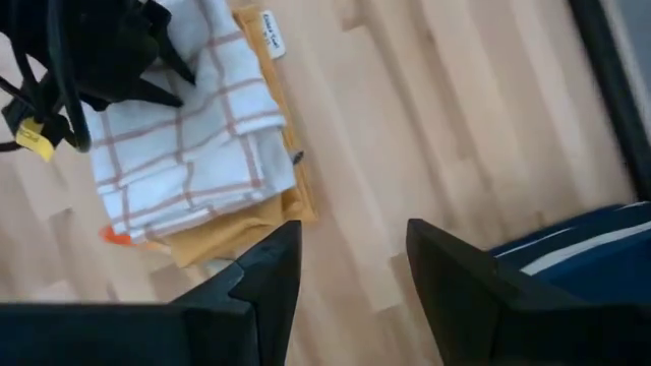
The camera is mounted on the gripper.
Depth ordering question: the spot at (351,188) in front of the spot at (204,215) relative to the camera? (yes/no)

No.

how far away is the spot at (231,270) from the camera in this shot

6.9 centimeters.

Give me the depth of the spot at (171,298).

37.8 centimeters.

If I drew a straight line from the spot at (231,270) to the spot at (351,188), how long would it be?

30.1 centimeters.

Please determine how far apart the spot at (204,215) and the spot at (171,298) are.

15.6 centimeters.

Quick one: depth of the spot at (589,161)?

36.0 centimeters.

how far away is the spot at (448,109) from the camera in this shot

35.8 centimeters.

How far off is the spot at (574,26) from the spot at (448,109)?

15.8 centimeters.

